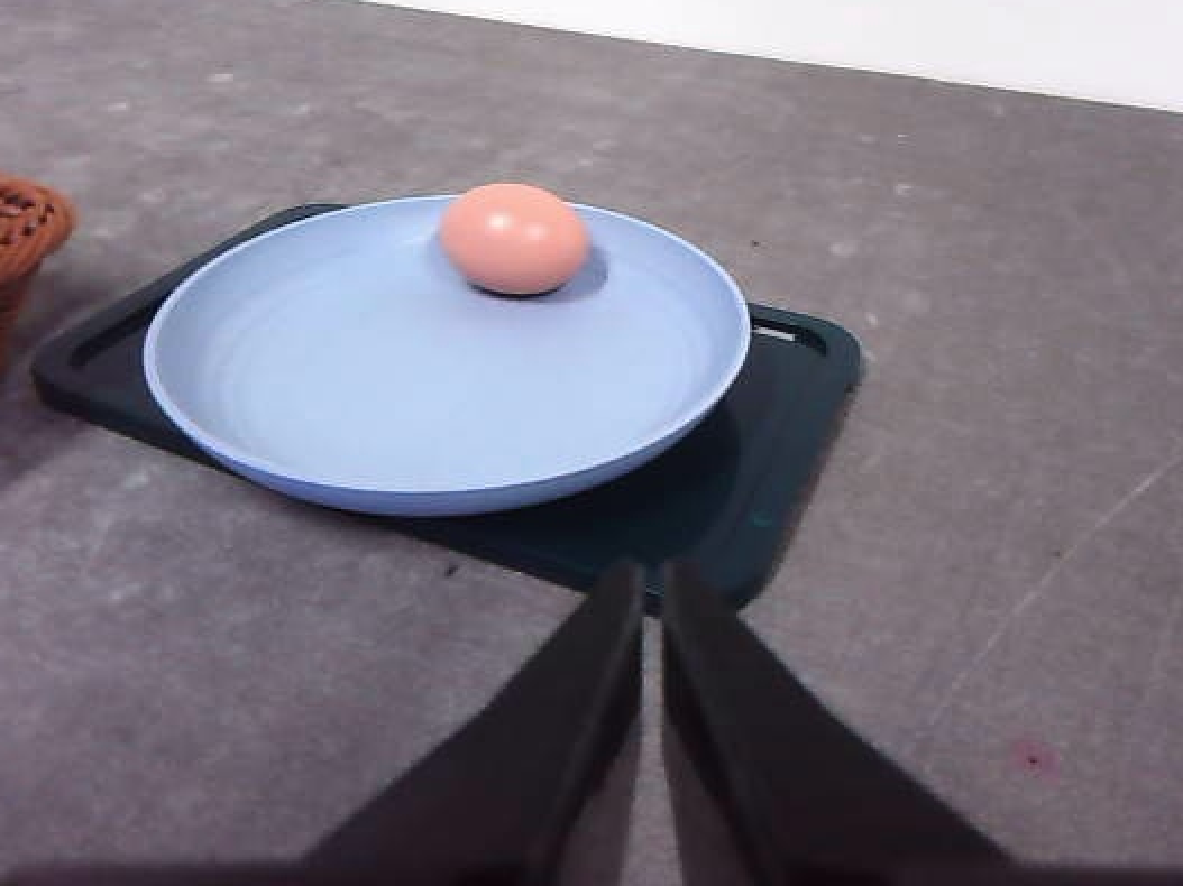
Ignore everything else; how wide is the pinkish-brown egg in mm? around 57 millimetres
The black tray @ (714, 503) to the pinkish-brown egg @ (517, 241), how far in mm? around 134 millimetres
